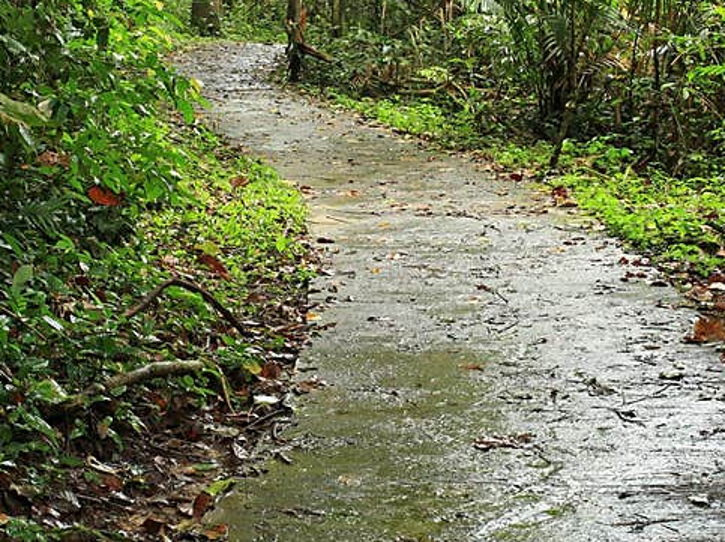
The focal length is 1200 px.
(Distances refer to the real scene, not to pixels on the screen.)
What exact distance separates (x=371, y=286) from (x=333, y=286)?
22 cm

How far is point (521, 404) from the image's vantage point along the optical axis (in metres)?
4.94

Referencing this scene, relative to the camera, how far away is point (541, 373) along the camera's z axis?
5.32 m

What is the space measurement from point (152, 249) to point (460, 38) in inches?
333

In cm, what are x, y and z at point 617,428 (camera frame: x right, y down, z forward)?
(99, 61, 465)

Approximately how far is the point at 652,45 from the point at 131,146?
7260 millimetres

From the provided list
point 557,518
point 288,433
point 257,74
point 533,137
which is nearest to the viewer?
point 557,518

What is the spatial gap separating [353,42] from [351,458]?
44.7 feet

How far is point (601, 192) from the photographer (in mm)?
9456

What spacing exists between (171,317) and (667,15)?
24.5 ft

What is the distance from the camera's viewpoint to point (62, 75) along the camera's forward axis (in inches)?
190

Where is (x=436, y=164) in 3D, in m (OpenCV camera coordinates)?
(0.70, -1.01, 11.48)

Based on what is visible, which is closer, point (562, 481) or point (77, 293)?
point (562, 481)

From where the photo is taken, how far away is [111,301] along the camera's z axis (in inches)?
215

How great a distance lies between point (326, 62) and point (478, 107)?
13.8ft

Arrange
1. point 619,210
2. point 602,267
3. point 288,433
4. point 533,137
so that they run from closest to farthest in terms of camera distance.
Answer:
point 288,433 < point 602,267 < point 619,210 < point 533,137

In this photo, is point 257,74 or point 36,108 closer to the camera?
point 36,108

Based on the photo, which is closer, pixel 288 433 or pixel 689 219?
pixel 288 433

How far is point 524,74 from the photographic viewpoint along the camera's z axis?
12.4 metres

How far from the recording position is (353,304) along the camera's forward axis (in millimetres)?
6513

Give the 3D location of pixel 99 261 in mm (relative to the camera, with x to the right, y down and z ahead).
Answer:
(-1236, -42, 5664)

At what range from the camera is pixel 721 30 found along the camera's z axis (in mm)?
10225

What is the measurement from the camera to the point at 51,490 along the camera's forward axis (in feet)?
13.2
